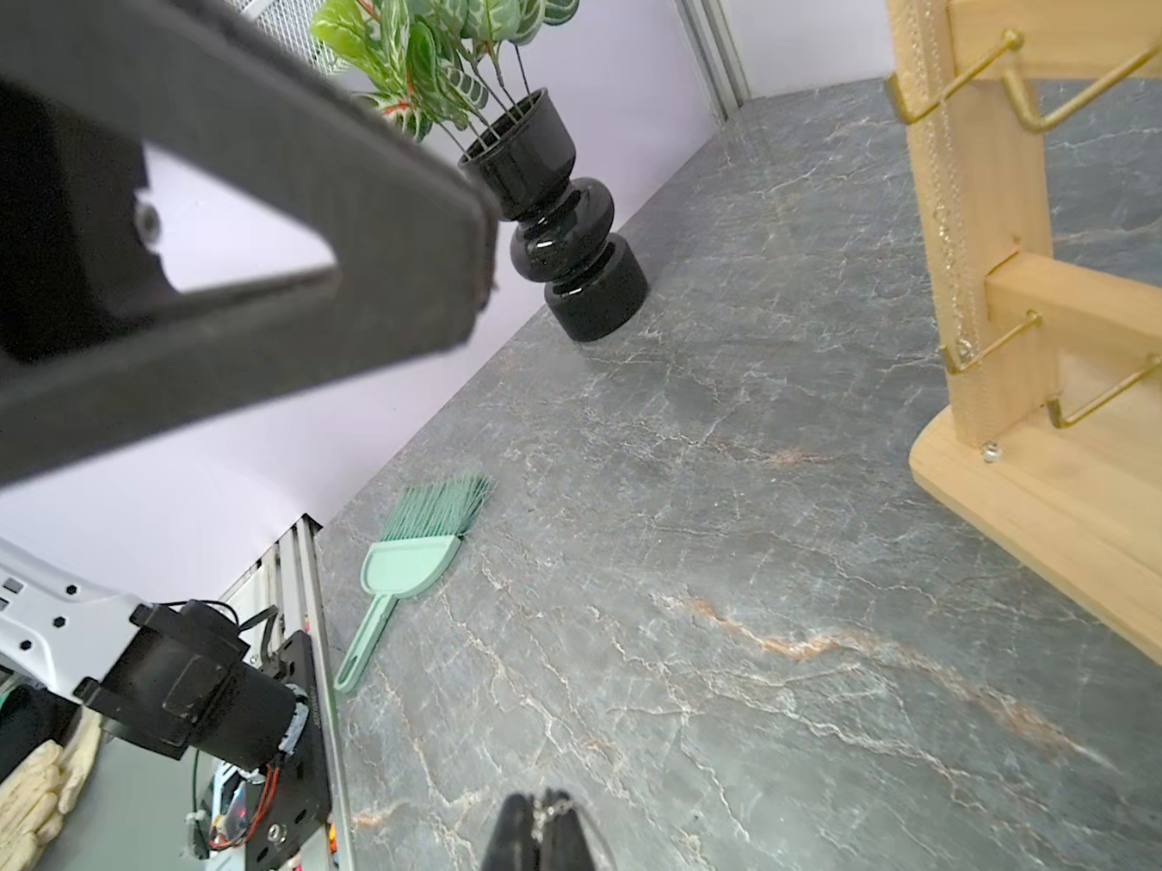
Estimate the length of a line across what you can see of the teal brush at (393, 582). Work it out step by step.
Physical span ~ 18.7 cm
Edge pixels: (336, 679), (455, 479)
Span in the image = sqrt((455 - 336)**2 + (679 - 479)**2) = 233 px
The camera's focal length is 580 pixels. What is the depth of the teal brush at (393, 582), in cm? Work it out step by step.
Depth = focal length * physical span / span in the image = 580 * 18.7 / 233 = 46.5 cm
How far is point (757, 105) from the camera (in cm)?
65.0
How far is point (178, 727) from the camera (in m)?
0.375
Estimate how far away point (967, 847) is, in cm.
19.6
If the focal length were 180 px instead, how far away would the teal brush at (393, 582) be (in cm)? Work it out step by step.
Depth = focal length * physical span / span in the image = 180 * 18.7 / 233 = 14.4 cm
